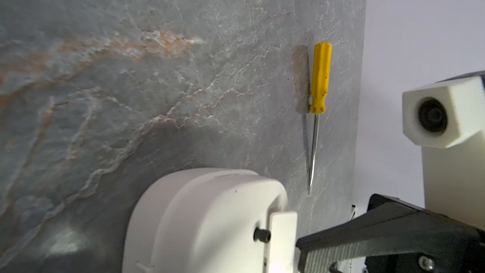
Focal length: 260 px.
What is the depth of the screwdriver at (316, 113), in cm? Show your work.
Real size ≈ 16.0 cm
Endpoints: (309, 194), (324, 42)
Size in the image = √((324 − 309)² + (194 − 42)²) = 153 px
Distance = focal length × real size ÷ size in the image = 260 × 16.0 ÷ 153 = 27.2 cm
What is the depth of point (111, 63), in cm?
9.8
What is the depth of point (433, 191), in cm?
14.3
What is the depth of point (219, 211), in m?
0.098
